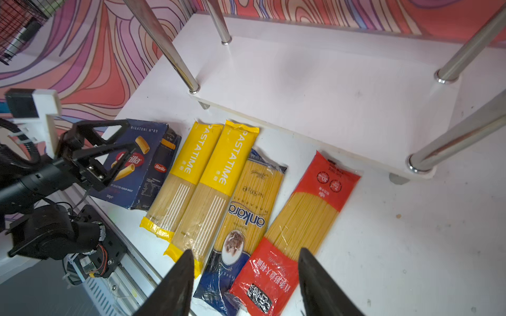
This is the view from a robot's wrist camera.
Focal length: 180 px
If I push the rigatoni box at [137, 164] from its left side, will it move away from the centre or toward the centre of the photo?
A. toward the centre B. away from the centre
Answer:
A.
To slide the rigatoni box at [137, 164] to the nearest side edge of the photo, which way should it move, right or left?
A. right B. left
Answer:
B.
